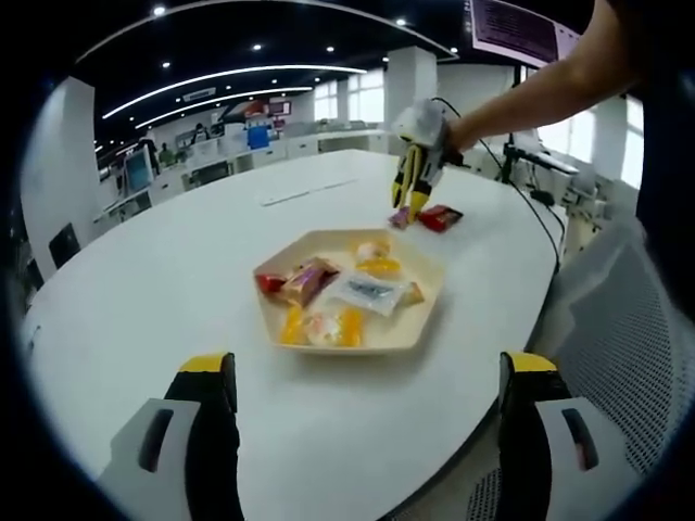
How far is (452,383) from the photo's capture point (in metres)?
0.169

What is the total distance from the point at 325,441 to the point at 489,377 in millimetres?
152

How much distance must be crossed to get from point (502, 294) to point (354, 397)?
222mm

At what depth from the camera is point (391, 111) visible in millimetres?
4105

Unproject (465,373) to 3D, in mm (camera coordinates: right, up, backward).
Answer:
(94, -105, -175)

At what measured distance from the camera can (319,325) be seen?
0.203 metres

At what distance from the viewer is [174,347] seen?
184 millimetres

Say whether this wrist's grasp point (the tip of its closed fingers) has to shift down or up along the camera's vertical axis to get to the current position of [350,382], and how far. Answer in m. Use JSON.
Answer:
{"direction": "down", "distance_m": 0.055}

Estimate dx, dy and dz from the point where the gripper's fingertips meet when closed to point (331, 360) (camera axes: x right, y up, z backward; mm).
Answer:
(-25, -43, -71)

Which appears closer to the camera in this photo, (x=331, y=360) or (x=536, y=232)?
(x=331, y=360)

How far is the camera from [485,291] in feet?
0.867

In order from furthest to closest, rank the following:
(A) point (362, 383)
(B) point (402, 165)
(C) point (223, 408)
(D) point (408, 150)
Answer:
(B) point (402, 165), (D) point (408, 150), (A) point (362, 383), (C) point (223, 408)

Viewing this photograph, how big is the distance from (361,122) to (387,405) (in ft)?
17.073

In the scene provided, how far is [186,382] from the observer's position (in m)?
0.062

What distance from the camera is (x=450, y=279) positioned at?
287 millimetres

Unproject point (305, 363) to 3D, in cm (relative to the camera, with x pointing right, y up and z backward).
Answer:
(-5.2, -9.6, -19.2)

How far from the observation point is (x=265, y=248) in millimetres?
362

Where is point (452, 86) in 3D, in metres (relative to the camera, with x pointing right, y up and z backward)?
(1.921, 3.659, -3.564)

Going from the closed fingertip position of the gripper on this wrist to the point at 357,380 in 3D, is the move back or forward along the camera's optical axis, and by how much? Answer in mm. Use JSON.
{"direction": "forward", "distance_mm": 53}

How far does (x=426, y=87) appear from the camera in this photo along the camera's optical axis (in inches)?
131.63

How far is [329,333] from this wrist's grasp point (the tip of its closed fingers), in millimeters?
76

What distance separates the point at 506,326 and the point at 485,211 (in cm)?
36.0

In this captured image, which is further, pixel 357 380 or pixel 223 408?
pixel 357 380

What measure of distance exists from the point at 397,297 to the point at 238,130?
2647 mm

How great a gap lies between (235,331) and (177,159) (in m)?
5.643

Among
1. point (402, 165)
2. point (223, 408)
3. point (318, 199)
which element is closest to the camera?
point (223, 408)

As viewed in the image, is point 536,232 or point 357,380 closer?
point 357,380
